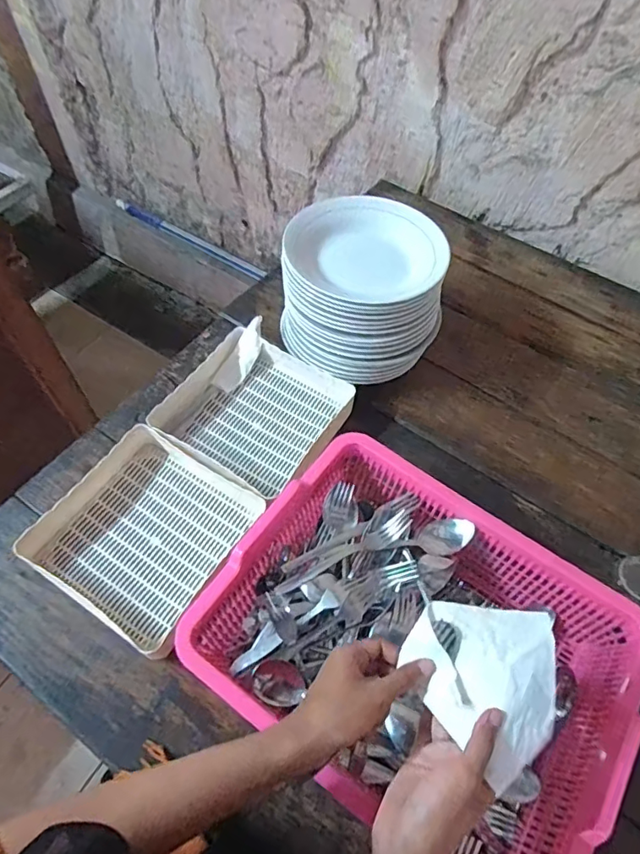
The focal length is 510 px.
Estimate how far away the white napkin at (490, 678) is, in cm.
40.2
